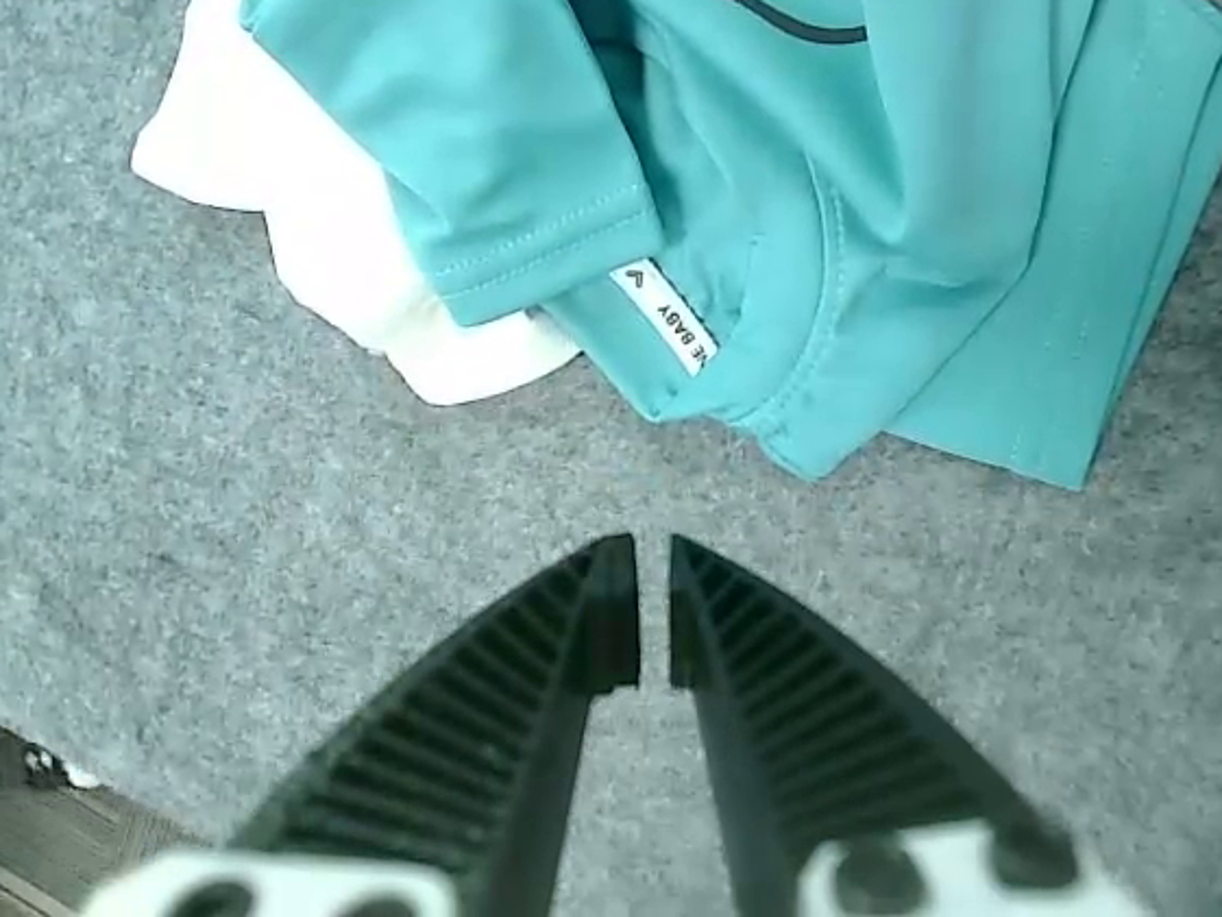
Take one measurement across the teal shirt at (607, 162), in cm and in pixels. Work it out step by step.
Real size ≈ 27.6 cm
Endpoints: (136, 147), (1211, 183)
Size in pixels = √((1211 - 136)² + (183 - 147)²) = 1076 px
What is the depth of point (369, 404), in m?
0.282
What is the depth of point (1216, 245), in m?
0.230
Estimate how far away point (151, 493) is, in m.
0.298
